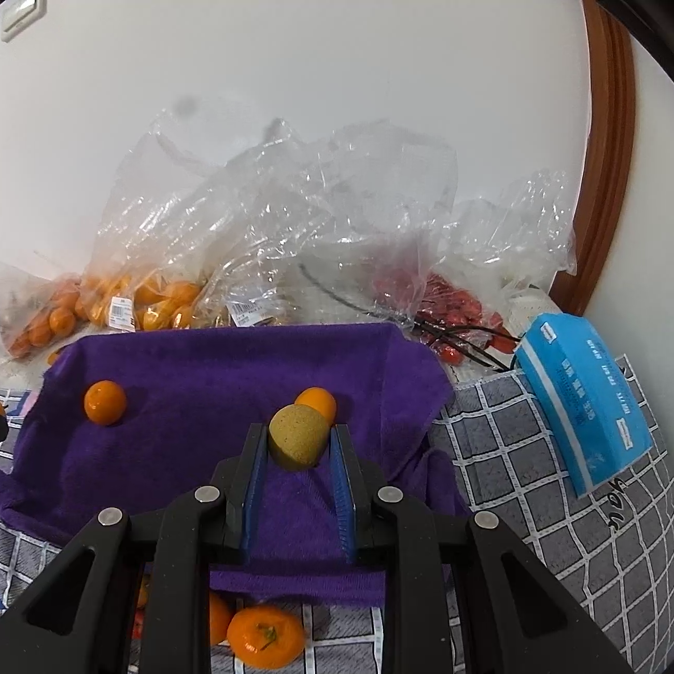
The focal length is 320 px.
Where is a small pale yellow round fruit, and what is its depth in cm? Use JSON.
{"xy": [299, 431], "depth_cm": 11.5}
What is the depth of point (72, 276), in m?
0.380
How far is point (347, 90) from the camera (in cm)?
25.7
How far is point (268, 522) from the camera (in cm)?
19.1
